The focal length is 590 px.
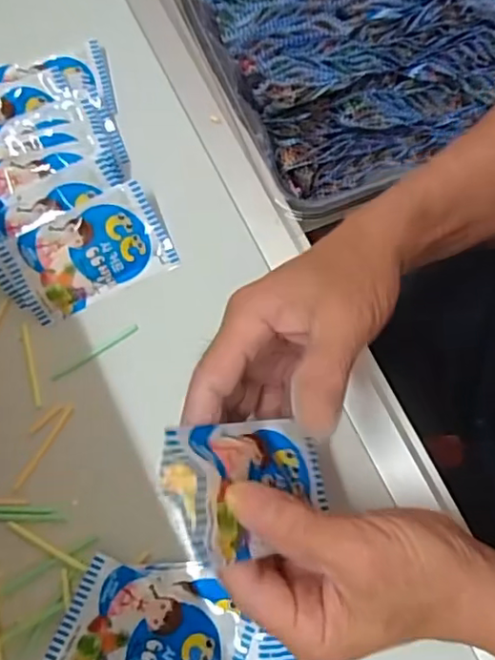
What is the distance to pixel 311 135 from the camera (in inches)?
20.23

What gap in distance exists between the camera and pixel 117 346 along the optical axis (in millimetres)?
407

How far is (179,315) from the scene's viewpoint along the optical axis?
0.420m

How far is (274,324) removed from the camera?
0.280 meters

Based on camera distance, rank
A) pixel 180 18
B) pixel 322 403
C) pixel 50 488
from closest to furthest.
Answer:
pixel 322 403 < pixel 50 488 < pixel 180 18

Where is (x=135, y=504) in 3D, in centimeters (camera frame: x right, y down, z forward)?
(-6.8, 10.9, 37.3)

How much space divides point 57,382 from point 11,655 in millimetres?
162

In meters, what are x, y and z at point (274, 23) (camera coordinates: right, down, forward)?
(0.025, -0.269, 0.521)

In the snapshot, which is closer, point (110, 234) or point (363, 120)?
point (110, 234)

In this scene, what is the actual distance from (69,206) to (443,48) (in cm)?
35.2

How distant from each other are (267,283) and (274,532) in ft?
0.381

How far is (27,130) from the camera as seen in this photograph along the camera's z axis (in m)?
0.447

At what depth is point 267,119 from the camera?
516 millimetres

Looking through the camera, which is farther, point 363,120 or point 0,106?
point 363,120

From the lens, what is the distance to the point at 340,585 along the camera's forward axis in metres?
0.250

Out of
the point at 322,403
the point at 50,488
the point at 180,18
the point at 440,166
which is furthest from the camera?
the point at 180,18

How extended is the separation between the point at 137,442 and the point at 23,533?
8.7cm

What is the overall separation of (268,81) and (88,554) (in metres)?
0.402

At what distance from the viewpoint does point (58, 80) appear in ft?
1.519

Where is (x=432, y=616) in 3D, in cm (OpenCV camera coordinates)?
(8.0, 12.4, 24.4)

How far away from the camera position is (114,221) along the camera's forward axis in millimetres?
419

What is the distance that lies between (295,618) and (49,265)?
279mm

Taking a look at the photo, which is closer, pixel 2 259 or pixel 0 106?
pixel 2 259
